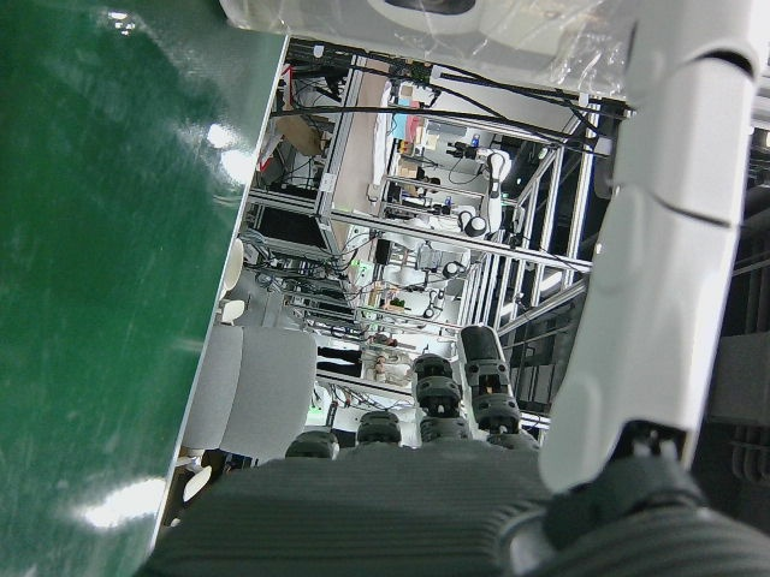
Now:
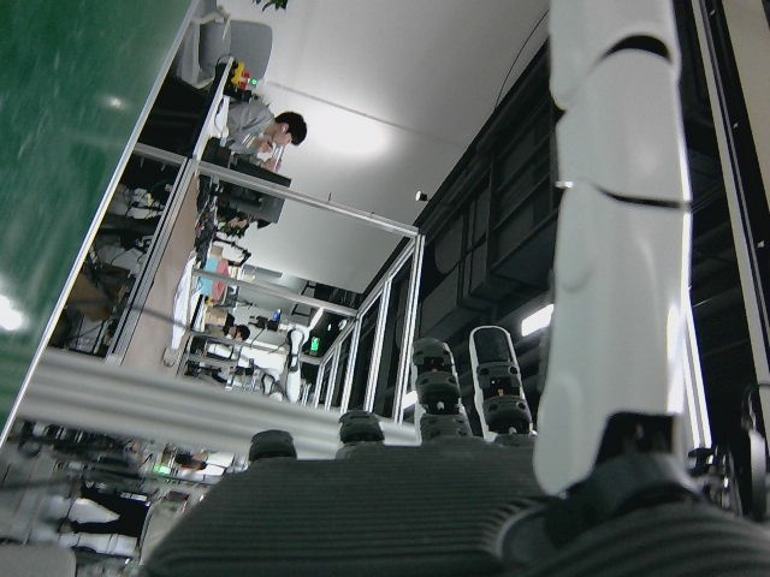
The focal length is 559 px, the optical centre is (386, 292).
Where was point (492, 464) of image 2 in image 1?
on the gripper
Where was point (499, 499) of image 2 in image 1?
on the gripper
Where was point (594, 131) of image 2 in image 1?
moved
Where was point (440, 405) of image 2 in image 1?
on the gripper
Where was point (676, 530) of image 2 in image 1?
on the gripper
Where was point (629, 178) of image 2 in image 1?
moved
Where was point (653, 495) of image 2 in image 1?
on the gripper
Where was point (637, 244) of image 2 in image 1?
moved
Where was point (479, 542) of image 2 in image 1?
on the gripper
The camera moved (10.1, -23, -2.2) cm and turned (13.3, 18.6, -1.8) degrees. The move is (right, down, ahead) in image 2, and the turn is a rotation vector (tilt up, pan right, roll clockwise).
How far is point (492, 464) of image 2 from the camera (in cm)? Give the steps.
Same point in image 1: it moves with the camera, so can't triangulate
Depth by eye ~ 10.6 cm
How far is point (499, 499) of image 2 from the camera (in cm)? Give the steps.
Same point in image 1: it moves with the camera, so can't triangulate
Depth by eye ~ 9.5 cm
